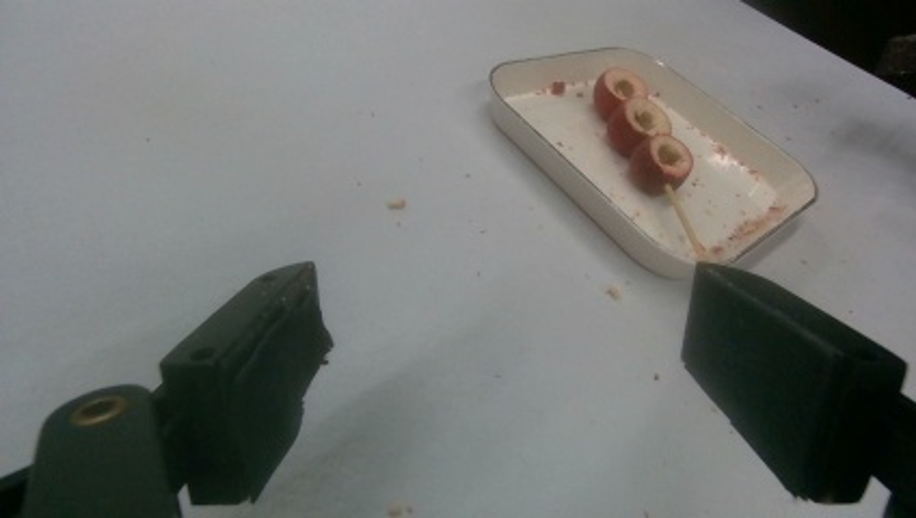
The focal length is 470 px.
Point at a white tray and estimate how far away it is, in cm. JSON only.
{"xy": [748, 188], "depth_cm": 26.3}
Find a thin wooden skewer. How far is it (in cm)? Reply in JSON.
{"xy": [668, 191], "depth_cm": 21.9}
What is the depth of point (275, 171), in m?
0.182
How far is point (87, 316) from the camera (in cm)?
12.9
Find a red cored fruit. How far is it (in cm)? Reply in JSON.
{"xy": [659, 158], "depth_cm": 23.2}
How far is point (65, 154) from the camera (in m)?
0.162
